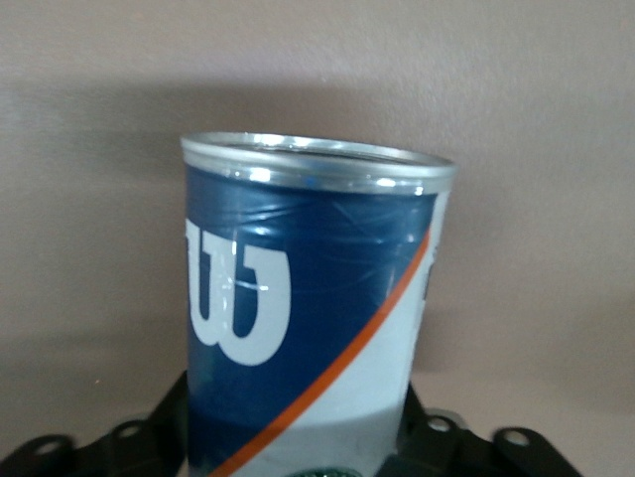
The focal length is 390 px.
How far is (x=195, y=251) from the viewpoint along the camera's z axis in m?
0.098

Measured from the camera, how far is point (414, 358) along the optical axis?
17.2 cm

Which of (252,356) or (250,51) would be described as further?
(250,51)

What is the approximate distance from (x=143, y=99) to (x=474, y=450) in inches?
6.07

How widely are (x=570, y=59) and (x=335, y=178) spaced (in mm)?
110

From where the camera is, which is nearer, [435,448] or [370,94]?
[435,448]

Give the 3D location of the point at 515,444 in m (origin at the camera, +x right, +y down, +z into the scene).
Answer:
(0.050, 0.053, 0.098)

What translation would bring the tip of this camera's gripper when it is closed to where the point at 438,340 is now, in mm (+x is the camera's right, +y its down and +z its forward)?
(63, -16, 5)

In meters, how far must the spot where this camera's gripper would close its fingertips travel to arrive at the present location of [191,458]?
0.057

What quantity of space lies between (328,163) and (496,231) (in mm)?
99

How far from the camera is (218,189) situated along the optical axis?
8.8 cm

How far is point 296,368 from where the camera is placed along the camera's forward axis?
0.311ft

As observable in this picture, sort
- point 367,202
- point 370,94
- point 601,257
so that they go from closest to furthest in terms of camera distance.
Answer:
1. point 367,202
2. point 370,94
3. point 601,257

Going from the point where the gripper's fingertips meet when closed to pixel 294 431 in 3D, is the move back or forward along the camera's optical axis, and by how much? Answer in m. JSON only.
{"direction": "back", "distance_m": 0.065}

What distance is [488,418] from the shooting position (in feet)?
0.599

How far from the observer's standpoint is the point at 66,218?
150 mm

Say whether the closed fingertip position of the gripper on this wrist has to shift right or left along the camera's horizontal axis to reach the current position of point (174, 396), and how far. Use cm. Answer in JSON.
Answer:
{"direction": "left", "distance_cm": 3.9}

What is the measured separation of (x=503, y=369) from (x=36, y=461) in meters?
0.173

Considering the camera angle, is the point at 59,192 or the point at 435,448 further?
the point at 59,192

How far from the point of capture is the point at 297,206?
84 millimetres

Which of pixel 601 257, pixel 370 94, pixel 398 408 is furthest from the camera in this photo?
pixel 601 257

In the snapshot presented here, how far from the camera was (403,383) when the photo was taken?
0.374ft

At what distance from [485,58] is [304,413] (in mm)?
129

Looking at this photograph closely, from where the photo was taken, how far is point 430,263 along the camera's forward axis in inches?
4.52

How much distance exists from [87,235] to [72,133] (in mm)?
39

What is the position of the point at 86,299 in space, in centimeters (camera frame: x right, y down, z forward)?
(-9.9, 2.5, 16.1)

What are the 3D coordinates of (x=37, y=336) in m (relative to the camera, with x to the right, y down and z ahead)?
(-0.124, 0.042, 0.166)
